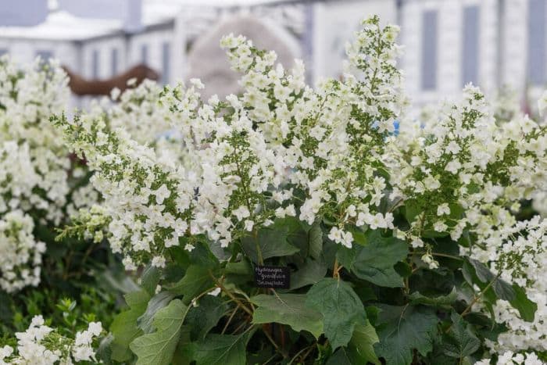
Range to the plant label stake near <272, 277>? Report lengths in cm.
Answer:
261.8 cm
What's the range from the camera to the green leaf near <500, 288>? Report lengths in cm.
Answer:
268.4 cm
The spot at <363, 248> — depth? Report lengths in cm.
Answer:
259.6 cm
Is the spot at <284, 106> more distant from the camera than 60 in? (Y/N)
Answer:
Y
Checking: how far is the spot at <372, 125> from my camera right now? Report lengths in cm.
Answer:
264.9 cm
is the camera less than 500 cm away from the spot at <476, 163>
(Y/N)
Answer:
Y
